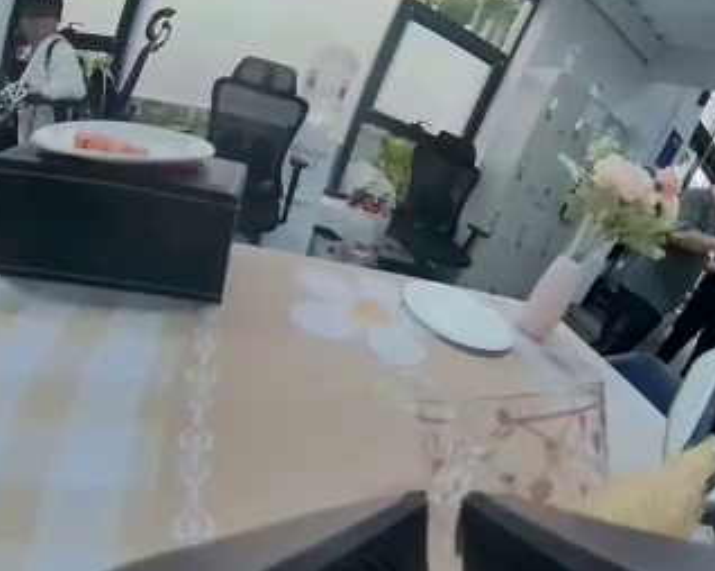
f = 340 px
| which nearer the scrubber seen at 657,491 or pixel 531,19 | The scrubber seen at 657,491. |
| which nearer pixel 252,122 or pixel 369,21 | Pixel 252,122. |
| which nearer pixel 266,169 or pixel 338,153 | Pixel 266,169. |
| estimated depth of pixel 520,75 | 209 centimetres. |
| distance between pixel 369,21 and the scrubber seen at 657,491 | 271 centimetres. |
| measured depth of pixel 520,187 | 206 centimetres. |
